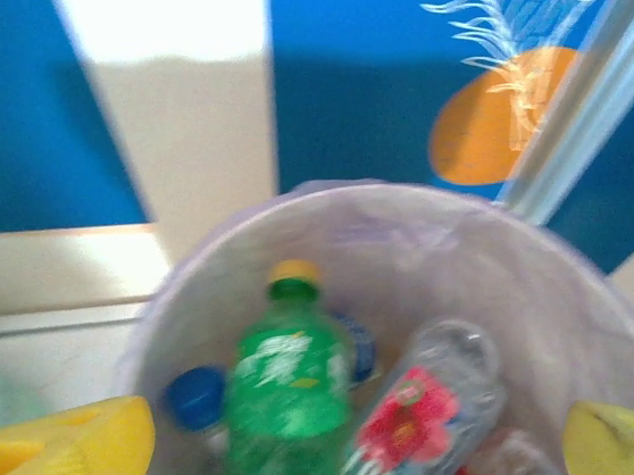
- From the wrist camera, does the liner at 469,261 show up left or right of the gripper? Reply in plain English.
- Measured against the claw, the liner at 469,261 lies right.
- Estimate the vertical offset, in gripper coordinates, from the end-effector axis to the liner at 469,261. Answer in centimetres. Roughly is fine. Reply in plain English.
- For the arm to point straight at the liner at 469,261, its up/down shift in gripper coordinates is 7 centimetres down.
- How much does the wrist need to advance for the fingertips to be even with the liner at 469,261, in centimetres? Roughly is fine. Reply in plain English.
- The along-axis distance from the fingertips to the liner at 469,261 works out to 21 centimetres.
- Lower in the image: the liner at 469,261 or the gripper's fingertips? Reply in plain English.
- The gripper's fingertips are lower in the image.
